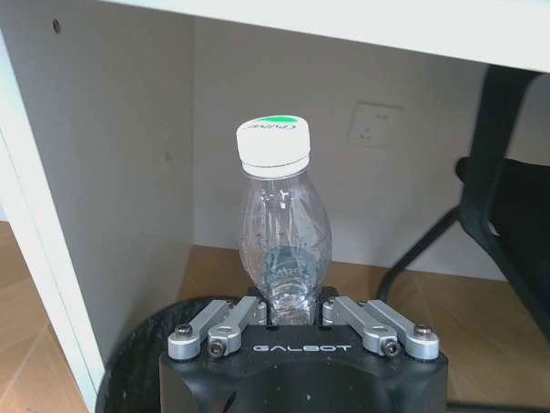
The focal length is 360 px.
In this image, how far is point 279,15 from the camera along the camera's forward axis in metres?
0.149

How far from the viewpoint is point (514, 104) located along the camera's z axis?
37.5 cm

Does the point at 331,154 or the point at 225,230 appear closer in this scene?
the point at 331,154

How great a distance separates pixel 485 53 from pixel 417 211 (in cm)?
75.1

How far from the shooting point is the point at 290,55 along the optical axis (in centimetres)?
65.7

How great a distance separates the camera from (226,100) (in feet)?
2.318

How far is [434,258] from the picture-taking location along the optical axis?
0.944 metres

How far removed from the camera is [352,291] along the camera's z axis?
869 millimetres

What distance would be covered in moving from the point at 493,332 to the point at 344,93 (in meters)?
0.662

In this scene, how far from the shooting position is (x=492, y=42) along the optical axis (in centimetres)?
15.2

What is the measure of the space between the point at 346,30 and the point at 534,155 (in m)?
0.797

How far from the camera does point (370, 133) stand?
0.742 metres

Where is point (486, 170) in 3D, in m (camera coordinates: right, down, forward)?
(0.240, -0.040, 0.402)

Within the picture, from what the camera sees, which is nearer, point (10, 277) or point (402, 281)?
point (10, 277)

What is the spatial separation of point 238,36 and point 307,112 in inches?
7.41

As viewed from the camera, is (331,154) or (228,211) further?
(228,211)

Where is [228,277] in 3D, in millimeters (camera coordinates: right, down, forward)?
(-114, 172, 858)
